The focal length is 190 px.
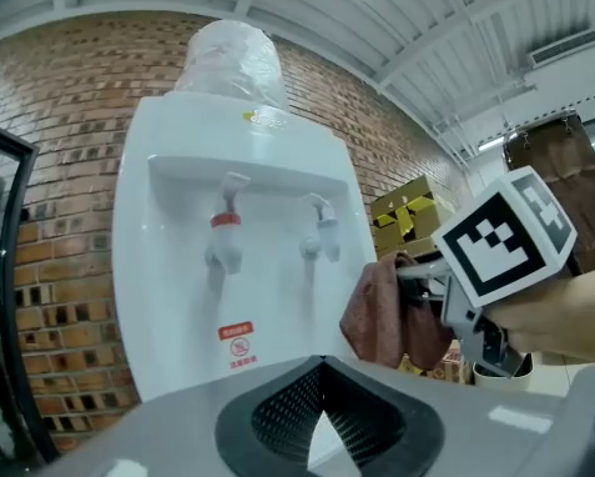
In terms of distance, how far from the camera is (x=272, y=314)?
19.1 cm

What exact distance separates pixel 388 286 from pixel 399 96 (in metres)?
2.959

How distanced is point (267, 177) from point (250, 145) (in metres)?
0.041

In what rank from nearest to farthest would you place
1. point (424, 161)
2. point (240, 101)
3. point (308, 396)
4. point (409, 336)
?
point (308, 396)
point (409, 336)
point (240, 101)
point (424, 161)

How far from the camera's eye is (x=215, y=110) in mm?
191

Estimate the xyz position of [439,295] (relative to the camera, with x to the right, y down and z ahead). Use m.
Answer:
(0.131, 0.050, 0.140)

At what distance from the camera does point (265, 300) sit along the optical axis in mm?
193

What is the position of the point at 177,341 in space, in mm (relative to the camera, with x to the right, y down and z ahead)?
(-107, 85, 136)

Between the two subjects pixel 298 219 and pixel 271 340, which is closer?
pixel 271 340

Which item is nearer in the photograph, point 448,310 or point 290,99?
point 448,310

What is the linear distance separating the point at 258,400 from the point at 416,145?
2.476m

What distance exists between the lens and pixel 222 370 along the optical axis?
0.486 feet

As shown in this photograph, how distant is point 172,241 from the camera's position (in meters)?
0.164

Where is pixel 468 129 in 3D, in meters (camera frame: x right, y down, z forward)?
(2.893, -2.062, 2.352)

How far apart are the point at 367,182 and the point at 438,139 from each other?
115.33 inches

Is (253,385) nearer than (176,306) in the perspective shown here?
Yes

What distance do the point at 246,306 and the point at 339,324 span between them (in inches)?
4.70

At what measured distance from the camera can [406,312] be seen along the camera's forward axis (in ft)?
0.588

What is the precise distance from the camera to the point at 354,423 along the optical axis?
2.35 inches

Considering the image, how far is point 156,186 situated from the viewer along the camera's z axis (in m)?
0.156

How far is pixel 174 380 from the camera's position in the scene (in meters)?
0.114

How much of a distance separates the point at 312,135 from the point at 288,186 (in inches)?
3.48

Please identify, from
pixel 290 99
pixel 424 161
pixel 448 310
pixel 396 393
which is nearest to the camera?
pixel 396 393
